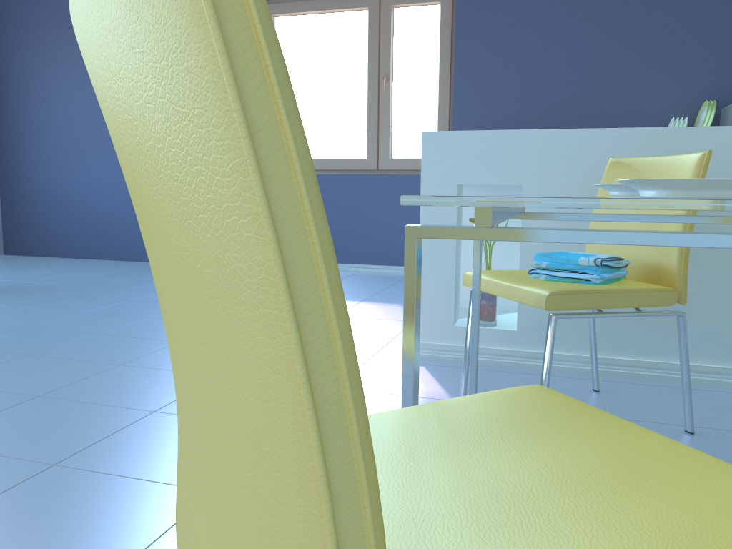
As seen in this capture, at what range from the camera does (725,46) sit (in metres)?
3.77

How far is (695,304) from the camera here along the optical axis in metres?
1.99

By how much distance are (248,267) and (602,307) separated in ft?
4.44

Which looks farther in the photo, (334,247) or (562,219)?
(334,247)

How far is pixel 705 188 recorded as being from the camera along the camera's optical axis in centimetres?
68

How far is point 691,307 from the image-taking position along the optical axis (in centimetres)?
199

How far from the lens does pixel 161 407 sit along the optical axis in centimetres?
174

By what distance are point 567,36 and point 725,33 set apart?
898 millimetres

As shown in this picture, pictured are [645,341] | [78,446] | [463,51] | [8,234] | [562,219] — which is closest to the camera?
[562,219]

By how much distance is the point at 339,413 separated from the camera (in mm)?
213

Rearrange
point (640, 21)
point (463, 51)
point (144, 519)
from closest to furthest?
1. point (144, 519)
2. point (640, 21)
3. point (463, 51)

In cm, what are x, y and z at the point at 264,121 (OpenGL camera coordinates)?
(-3, 5, -19)

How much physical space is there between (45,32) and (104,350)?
13.1 feet

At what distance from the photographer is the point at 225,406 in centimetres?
27

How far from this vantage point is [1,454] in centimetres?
142

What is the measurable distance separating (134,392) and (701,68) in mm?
3700

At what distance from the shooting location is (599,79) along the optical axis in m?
4.00

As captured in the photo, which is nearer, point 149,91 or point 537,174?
point 149,91

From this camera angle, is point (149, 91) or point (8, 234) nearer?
point (149, 91)

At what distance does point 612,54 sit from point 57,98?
4280 millimetres

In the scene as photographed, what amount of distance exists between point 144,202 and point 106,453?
130 cm

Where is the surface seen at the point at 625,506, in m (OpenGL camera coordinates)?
(0.18, -0.16, -0.44)

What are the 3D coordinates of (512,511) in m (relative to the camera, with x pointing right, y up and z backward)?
(0.10, -0.16, -0.44)
